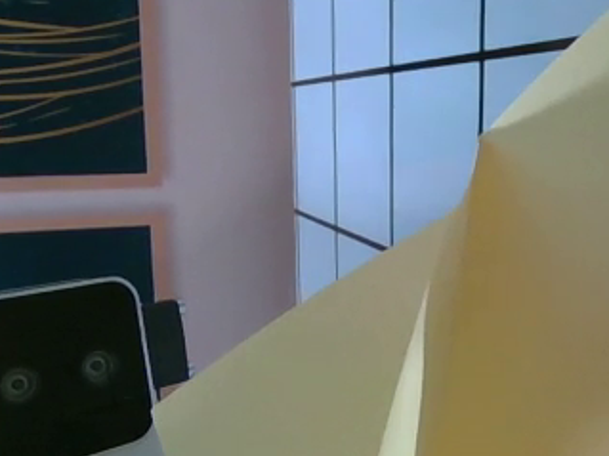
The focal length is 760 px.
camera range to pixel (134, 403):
19cm
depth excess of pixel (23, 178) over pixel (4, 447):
43cm
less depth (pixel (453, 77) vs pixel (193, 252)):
pixel (453, 77)
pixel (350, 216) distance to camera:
49cm
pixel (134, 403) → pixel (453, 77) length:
22cm
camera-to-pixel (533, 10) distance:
27cm
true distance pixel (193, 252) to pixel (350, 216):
19cm
